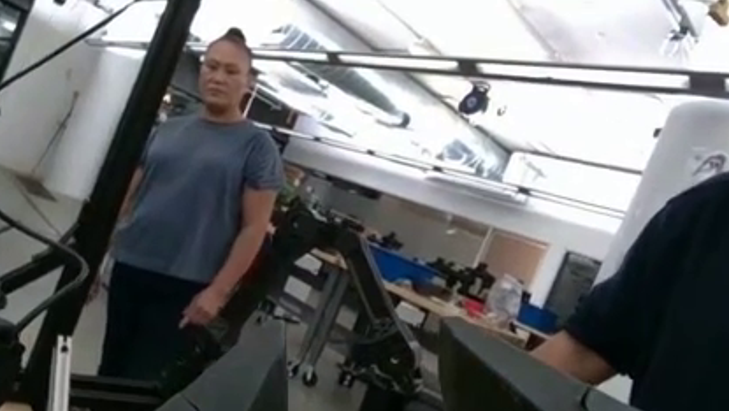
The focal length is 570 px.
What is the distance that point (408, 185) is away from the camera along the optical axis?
18.762 ft

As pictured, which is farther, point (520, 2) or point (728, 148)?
point (520, 2)

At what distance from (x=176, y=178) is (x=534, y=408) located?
144.6cm

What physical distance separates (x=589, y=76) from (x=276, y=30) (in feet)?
9.221

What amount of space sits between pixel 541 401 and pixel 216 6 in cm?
511.0

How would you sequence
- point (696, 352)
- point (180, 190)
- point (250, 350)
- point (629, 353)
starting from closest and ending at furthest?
point (250, 350)
point (696, 352)
point (629, 353)
point (180, 190)

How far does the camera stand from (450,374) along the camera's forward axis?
0.098 m

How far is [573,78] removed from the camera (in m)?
2.869

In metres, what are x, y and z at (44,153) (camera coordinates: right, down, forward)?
(-2.979, -0.489, 5.037)

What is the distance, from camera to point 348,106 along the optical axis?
5625 mm

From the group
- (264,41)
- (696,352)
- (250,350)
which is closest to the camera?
(250,350)

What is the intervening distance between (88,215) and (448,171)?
505.6 cm

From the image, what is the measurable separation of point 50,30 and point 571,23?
434.9 cm

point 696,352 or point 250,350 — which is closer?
point 250,350

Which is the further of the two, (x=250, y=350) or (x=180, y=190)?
(x=180, y=190)

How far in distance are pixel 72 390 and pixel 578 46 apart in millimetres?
3841

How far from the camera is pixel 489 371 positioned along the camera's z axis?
8.2 centimetres

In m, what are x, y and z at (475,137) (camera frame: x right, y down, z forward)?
(1.028, -0.633, 5.576)

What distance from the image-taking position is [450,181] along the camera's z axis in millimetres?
5643

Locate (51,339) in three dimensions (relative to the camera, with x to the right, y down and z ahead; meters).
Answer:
(-0.422, 0.181, 0.717)

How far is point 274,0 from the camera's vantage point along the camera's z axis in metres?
4.765

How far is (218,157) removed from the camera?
143.6 cm

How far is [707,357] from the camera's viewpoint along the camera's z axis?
1.971 ft
